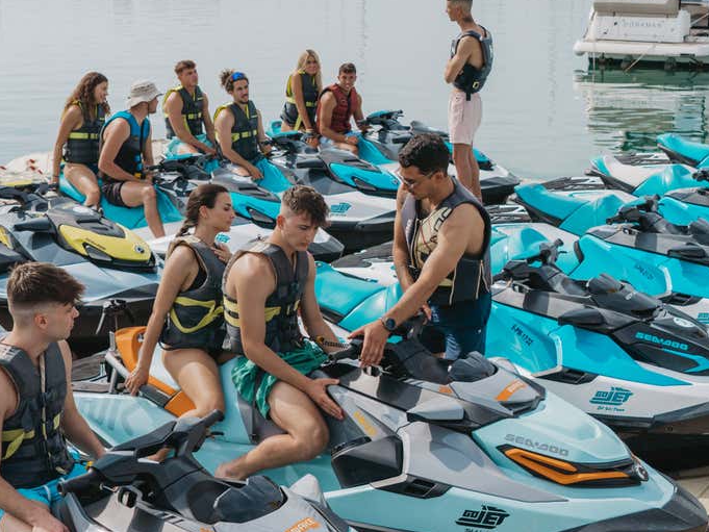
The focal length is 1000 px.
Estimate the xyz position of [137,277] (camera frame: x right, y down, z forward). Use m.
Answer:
(-1.47, 0.08, 6.78)

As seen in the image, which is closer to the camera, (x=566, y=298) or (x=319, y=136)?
(x=566, y=298)

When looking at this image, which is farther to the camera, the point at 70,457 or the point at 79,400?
the point at 79,400

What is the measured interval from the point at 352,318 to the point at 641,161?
5360 mm

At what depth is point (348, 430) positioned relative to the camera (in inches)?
157

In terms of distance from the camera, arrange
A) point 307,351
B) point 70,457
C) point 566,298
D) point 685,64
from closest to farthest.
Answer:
1. point 70,457
2. point 307,351
3. point 566,298
4. point 685,64

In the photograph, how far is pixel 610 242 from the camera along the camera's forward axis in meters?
6.60

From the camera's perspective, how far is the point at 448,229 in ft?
14.9

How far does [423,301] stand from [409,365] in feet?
1.58

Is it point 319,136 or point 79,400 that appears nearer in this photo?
point 79,400

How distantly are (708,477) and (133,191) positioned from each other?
5.02 metres

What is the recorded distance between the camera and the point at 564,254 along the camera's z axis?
22.1 feet

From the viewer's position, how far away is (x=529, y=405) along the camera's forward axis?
12.8 feet

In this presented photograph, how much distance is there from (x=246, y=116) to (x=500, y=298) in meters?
4.66

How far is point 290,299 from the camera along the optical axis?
429cm

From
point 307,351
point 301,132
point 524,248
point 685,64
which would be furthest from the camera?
point 685,64

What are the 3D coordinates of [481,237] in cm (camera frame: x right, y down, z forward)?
(59, -13, 468)

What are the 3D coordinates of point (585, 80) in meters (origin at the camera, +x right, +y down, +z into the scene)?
(6.62, -5.31, 28.78)

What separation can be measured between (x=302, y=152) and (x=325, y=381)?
6.25 meters

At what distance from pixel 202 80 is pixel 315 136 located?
60.5ft

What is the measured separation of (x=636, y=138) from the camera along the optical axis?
19310 mm

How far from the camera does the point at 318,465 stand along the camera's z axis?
4.04 m

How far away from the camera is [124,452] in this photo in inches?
124
